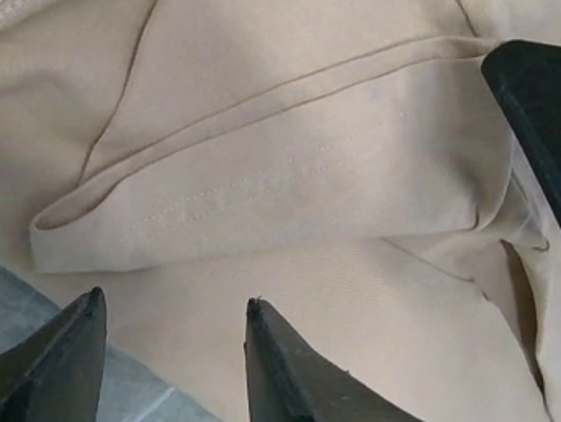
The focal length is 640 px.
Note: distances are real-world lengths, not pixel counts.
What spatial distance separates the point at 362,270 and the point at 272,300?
0.04 metres

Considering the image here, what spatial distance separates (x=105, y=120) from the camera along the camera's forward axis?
0.19m

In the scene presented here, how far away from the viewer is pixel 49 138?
179mm

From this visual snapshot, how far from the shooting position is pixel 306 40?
8.61 inches

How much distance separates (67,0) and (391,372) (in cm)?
21.2

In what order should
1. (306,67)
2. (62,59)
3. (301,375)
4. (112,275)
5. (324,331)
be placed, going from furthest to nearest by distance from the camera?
(324,331), (306,67), (112,275), (62,59), (301,375)

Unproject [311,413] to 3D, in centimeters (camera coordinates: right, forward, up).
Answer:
(0.4, 8.2, -2.6)

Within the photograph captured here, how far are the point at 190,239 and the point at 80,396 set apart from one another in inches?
3.54

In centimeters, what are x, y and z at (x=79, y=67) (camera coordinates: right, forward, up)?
(-5.7, 17.8, 4.1)

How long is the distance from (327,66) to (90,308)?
0.13m

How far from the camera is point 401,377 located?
0.988 feet

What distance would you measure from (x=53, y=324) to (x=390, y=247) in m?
0.18

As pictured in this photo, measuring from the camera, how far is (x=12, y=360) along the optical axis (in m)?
0.10

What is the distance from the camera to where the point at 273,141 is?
0.700 ft

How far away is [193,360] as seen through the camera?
0.23m

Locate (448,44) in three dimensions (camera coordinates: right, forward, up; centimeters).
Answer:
(5.9, 23.8, 5.9)

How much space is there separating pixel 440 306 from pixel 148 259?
158 millimetres

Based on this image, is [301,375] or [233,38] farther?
[233,38]

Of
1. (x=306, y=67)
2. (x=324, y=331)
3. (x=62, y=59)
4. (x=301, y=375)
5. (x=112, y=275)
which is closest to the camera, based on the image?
(x=301, y=375)

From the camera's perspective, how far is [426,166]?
25.0 cm

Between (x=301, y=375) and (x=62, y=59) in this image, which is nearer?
(x=301, y=375)

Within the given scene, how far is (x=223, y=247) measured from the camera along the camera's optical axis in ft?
0.69

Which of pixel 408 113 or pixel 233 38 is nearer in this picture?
pixel 233 38
